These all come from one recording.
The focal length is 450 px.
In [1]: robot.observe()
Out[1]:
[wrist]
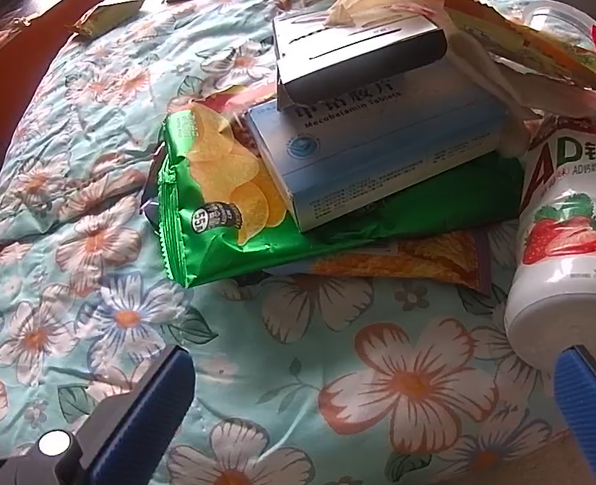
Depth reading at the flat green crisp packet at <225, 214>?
22.2 cm
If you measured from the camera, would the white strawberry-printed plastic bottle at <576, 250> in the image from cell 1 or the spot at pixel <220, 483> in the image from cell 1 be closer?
the white strawberry-printed plastic bottle at <576, 250> in the image from cell 1
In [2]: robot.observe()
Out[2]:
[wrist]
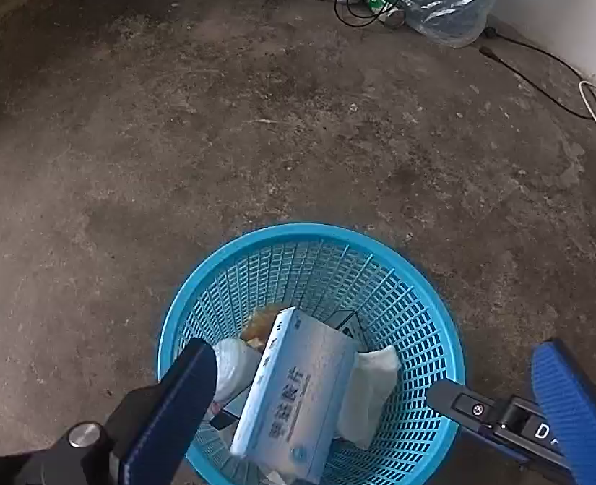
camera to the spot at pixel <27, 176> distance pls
60.0 cm
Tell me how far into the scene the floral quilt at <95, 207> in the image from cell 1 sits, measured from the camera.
29.9 cm
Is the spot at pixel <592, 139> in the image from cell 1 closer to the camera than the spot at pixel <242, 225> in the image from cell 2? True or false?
true
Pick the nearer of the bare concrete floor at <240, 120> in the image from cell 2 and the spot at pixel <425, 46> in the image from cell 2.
the bare concrete floor at <240, 120> in the image from cell 2
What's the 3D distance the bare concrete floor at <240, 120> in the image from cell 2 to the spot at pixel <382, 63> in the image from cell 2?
33.3 cm
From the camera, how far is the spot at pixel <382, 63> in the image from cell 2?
83.8 cm
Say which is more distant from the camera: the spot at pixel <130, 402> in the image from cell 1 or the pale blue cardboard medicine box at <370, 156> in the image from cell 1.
the pale blue cardboard medicine box at <370, 156> in the image from cell 1
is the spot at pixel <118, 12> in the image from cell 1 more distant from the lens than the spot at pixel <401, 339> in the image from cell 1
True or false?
true
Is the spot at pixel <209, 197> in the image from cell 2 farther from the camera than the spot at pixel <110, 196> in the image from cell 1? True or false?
true
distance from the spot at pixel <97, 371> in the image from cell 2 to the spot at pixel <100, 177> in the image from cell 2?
28.2 cm
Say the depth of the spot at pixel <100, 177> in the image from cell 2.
62.2 cm
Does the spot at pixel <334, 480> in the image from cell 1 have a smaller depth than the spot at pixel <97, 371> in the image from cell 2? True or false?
true
